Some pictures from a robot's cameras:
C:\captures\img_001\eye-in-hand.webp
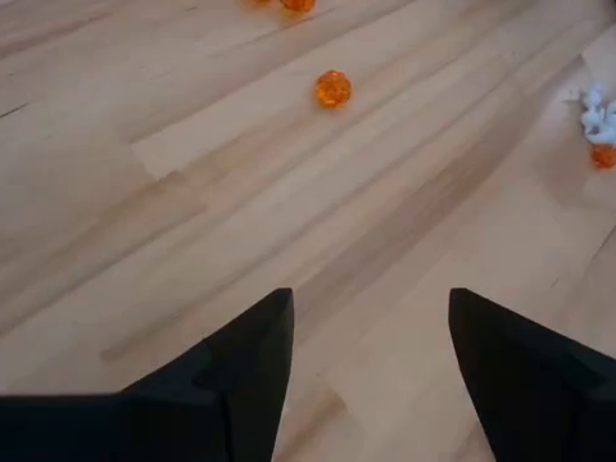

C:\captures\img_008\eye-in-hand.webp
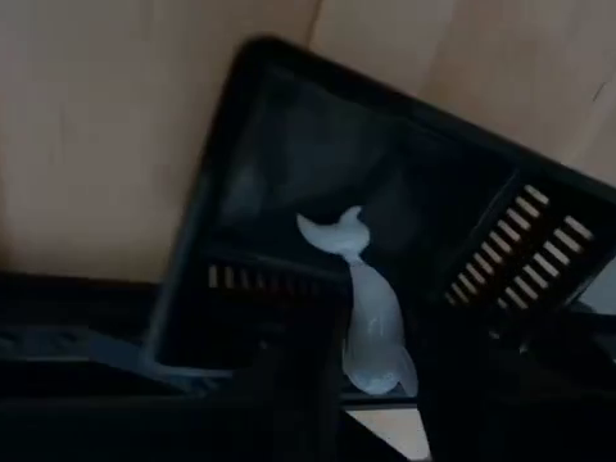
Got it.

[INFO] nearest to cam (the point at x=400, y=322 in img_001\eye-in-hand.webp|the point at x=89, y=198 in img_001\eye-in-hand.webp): point at x=89, y=198 in img_001\eye-in-hand.webp
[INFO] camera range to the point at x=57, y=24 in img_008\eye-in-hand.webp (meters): 0.127
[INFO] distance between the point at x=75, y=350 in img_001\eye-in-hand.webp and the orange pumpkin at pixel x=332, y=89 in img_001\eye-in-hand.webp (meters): 0.202
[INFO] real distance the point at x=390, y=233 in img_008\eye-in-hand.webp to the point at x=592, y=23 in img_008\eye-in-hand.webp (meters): 0.116
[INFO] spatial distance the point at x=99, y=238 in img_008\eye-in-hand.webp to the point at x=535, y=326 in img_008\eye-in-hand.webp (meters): 0.189
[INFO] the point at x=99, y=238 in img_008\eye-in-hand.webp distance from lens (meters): 0.172
